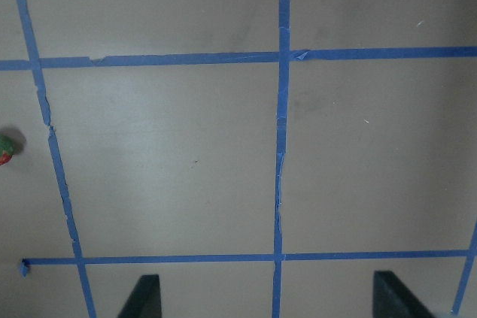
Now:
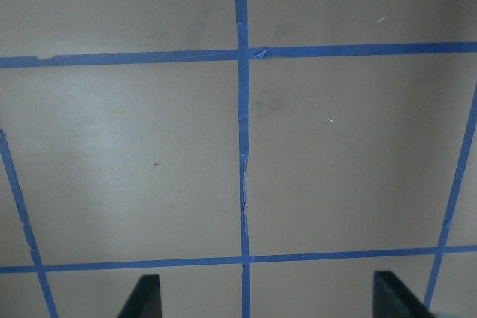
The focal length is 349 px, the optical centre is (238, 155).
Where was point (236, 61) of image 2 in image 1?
[277, 63]
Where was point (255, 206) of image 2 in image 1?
[289, 204]
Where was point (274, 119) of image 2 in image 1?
[311, 119]
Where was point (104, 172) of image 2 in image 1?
[146, 168]
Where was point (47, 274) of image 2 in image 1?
[86, 266]
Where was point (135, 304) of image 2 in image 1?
on the gripper
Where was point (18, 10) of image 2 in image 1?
[74, 14]
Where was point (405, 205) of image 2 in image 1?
[437, 206]
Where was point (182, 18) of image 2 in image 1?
[227, 21]
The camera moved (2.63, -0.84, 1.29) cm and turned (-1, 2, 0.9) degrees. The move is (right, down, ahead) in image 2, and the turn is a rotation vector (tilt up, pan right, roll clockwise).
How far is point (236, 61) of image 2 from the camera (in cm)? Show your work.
Same point in image 1: (277, 63)
Lens distortion: small
Without the rotation = (277, 63) rotated by (1, -2, -0.9) degrees = (263, 56)
Shift in x = 263 - 236 = 27 px
Pixels from centre = 263 - 238 = 25 px
Depth = (focal length × move right - pixels from centre × move ahead) / shift = (349 × 2.63 - 25 × 1.29) / 27 = (917.87 - 32.25) / 27 = 885.62 / 27 = 32.8 cm
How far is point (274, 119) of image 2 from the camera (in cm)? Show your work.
Same point in image 1: (311, 119)
Lens distortion: small
Without the rotation = (311, 119) rotated by (1, -2, -0.9) degrees = (298, 112)
Shift in x = 298 - 274 = 24 px
Pixels from centre = 298 - 238 = 60 px
Depth = (focal length × move right - pixels from centre × move ahead) / shift = (349 × 2.63 - 60 × 1.29) / 24 = (917.87 - 77.4) / 24 = 840.47 / 24 = 35.0 cm
